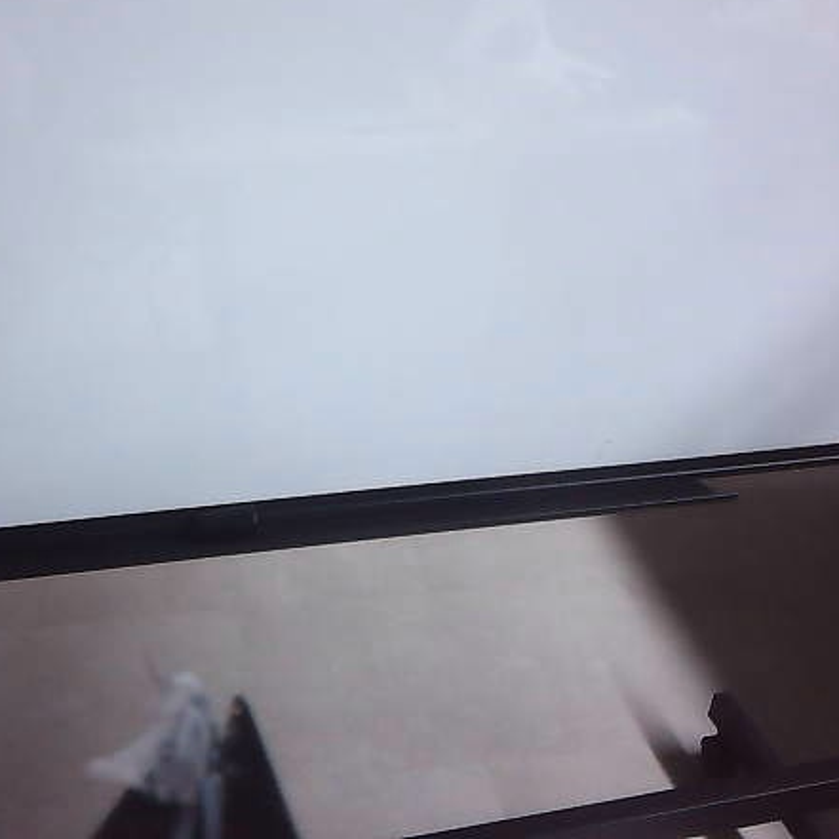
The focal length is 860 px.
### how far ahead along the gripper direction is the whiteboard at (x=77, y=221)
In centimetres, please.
about 30.2 centimeters

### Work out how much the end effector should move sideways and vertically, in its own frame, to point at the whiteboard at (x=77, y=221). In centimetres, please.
left 9.1 centimeters, down 4.2 centimeters

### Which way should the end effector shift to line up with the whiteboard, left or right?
left

